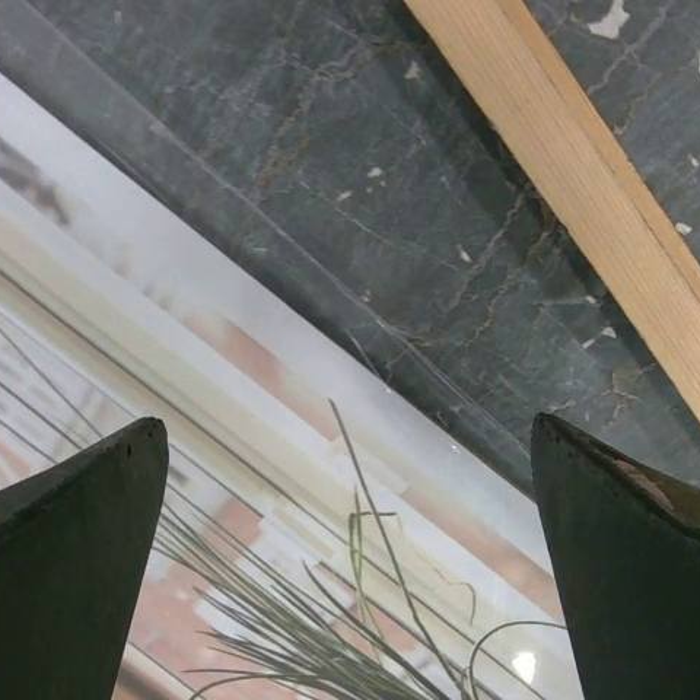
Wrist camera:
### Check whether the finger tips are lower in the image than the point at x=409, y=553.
no

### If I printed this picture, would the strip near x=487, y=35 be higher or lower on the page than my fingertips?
higher

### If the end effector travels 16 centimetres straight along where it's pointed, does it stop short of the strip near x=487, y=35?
no

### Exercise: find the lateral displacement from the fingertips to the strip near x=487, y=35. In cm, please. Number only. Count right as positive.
3.3

